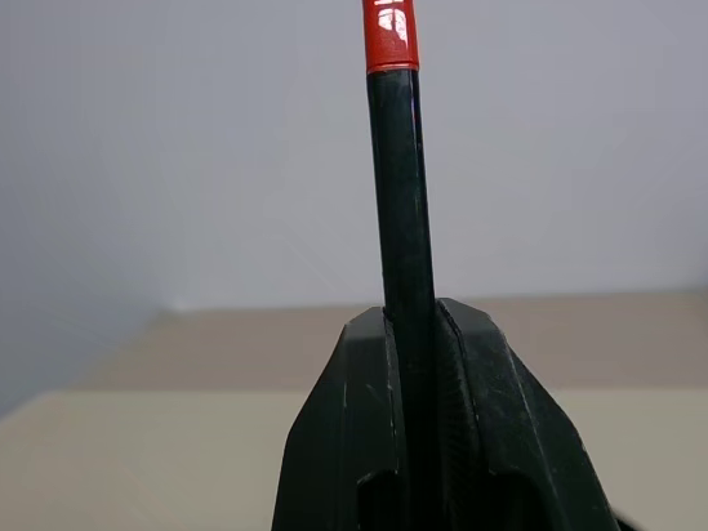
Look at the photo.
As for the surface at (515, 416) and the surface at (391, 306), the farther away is the surface at (391, 306).
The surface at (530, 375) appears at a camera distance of 69 mm.
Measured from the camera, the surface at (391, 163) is 90 mm away.
